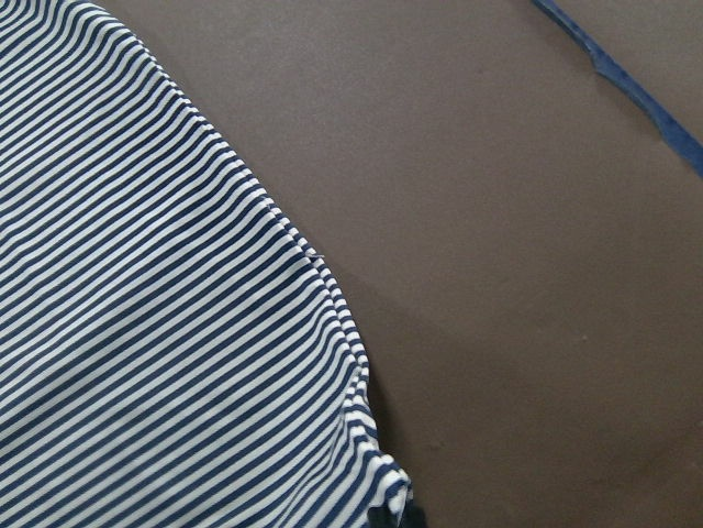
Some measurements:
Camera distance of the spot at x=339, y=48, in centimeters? 25
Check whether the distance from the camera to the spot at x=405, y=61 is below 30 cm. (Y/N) Y
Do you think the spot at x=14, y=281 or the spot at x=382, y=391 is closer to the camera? spot at x=382, y=391
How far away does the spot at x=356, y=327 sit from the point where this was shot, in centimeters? 22
